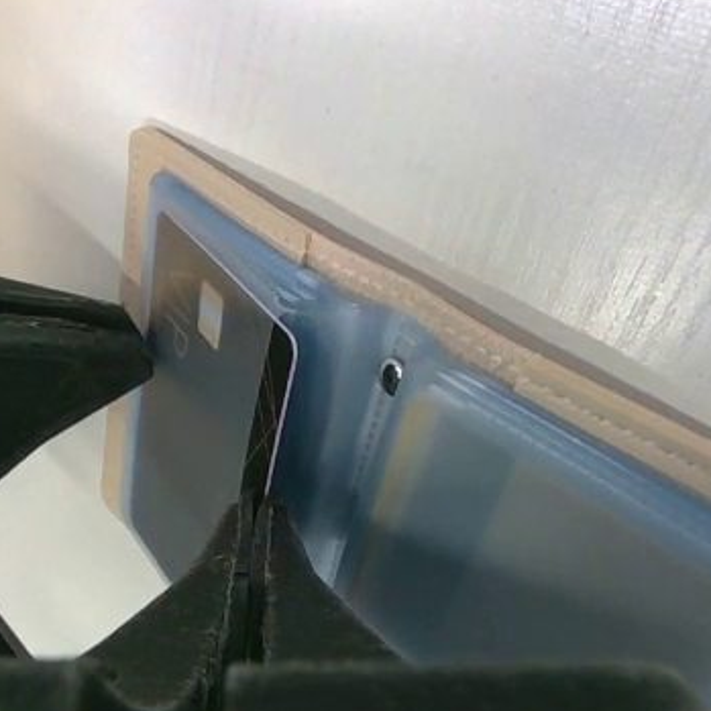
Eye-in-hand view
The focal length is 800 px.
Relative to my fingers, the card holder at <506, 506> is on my right.
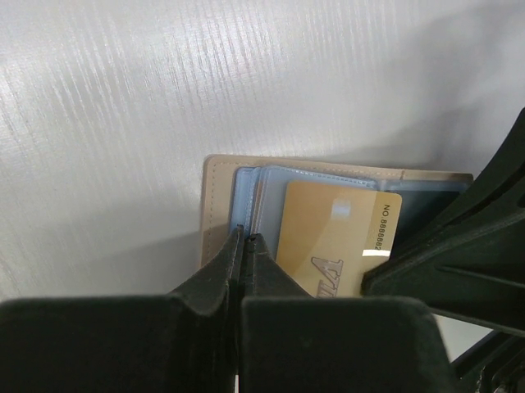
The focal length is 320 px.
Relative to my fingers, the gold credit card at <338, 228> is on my right.
